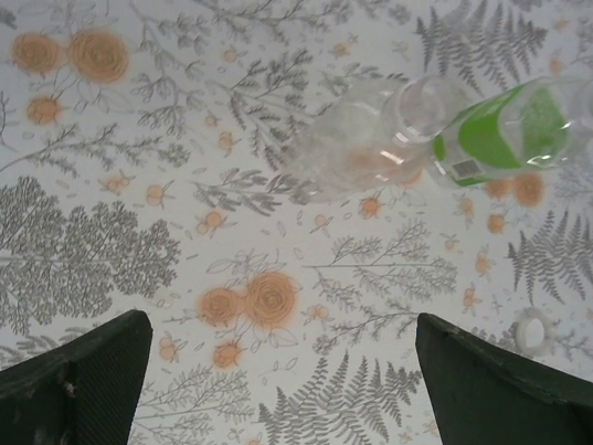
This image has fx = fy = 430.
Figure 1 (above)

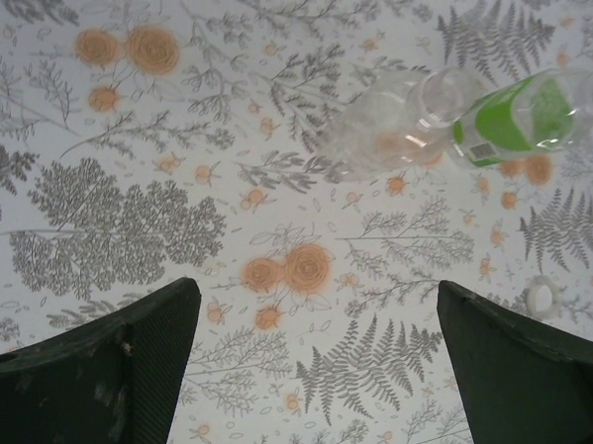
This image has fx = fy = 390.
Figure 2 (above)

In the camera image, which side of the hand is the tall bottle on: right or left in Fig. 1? right
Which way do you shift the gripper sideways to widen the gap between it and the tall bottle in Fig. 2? left
